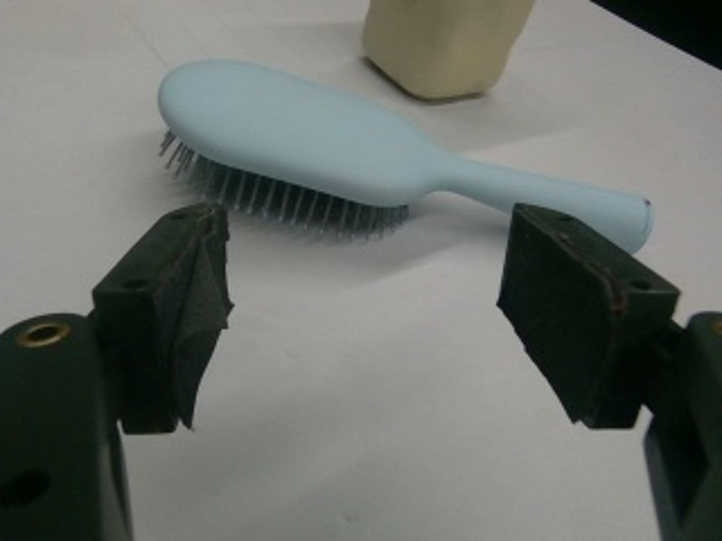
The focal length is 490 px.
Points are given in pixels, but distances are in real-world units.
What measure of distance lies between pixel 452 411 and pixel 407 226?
9.4 centimetres

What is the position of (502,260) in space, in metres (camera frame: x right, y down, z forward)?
(0.065, -0.005, 0.232)

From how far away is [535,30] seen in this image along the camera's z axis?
18.87 inches

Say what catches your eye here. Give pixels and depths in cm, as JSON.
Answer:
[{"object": "cup", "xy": [443, 46], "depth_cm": 29.0}, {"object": "brush", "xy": [337, 140], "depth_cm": 19.7}]

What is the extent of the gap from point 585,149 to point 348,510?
28.3 centimetres

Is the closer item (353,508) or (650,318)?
(650,318)

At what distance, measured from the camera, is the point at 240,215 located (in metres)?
0.21

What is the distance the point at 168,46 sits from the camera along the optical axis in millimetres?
303

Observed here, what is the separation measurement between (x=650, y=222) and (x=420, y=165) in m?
0.11

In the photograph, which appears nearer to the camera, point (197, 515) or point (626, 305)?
point (626, 305)

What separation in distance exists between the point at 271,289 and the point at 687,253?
0.23m

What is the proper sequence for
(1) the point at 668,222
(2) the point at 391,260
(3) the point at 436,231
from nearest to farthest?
1. (2) the point at 391,260
2. (3) the point at 436,231
3. (1) the point at 668,222

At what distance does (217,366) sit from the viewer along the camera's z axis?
16.1cm

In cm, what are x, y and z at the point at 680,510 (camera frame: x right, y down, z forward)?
(4.4, 3.3, 6.9)

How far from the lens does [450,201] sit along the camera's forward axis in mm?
254

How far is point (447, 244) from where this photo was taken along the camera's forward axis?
231 millimetres

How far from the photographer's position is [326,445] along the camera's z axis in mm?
152

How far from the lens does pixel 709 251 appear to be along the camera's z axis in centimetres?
27.5
